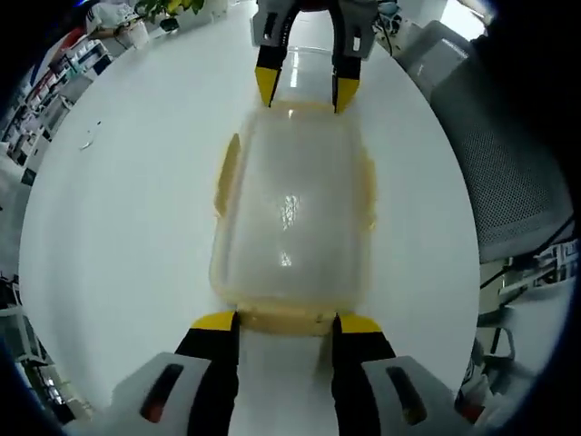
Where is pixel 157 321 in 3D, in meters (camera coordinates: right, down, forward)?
(-0.109, 0.080, 0.119)

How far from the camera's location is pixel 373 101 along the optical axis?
18.6cm

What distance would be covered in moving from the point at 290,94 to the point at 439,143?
0.20 metres

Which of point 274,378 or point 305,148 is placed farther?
point 305,148

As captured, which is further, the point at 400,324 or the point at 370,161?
the point at 370,161

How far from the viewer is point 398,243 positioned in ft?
0.45

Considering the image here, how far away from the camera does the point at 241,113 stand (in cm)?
17.3

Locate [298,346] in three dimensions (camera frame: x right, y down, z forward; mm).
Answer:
(8, 86, 117)

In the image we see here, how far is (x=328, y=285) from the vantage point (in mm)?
129

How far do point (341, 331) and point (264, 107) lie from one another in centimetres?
20.6

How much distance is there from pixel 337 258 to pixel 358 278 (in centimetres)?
2.2

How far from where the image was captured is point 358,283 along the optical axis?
5.11 inches

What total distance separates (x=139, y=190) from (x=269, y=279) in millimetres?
157

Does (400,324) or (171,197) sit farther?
(171,197)

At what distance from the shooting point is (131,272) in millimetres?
129

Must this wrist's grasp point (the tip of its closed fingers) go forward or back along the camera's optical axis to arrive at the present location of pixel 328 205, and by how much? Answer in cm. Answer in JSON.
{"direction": "forward", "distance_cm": 2.1}

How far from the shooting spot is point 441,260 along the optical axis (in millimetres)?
134

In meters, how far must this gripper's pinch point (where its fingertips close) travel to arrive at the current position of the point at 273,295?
0.008

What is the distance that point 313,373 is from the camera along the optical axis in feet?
0.36

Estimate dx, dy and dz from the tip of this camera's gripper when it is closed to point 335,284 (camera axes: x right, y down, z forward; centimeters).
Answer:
(3.7, -0.8, 0.5)

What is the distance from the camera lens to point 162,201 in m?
0.15

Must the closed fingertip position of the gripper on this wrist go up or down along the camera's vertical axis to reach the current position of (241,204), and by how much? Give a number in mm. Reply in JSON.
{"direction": "up", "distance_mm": 66}

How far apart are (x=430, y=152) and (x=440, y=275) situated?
140mm

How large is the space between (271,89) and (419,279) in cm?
21.2

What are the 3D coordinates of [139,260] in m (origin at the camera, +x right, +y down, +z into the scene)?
(-0.132, 0.032, 0.132)
